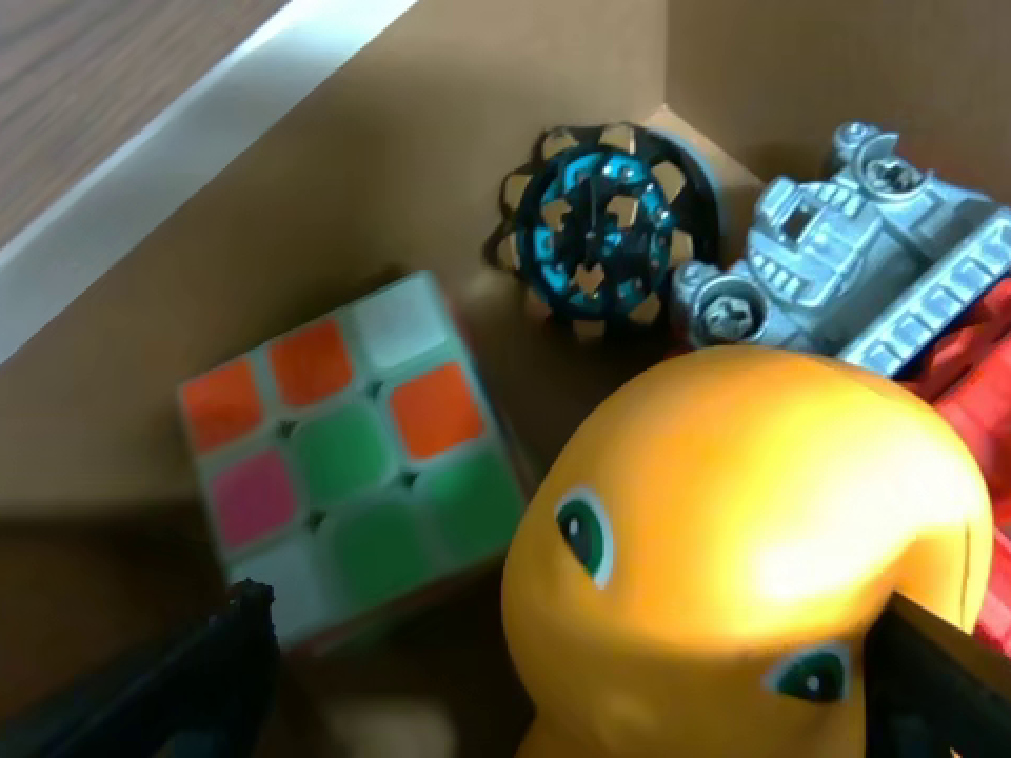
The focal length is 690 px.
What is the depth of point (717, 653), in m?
0.078
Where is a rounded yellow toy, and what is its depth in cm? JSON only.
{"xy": [759, 497], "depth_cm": 7.8}
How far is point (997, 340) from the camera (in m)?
0.112
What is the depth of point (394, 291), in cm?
13.7
